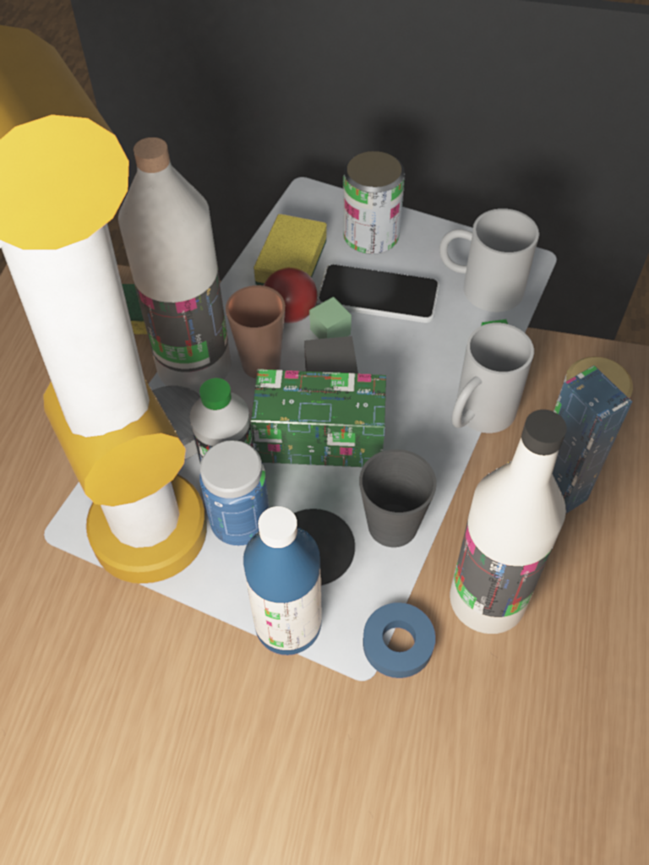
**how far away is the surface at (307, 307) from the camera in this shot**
42.4 inches.

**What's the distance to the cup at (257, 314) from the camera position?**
41.2 inches.

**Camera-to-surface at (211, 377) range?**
41.1 inches.

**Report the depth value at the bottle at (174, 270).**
35.1 inches.

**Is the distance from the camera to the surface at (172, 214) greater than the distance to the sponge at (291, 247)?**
No.

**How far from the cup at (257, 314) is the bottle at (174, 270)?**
6.7 inches.

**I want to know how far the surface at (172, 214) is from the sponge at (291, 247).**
12.2 inches.

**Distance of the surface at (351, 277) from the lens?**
45.1 inches.

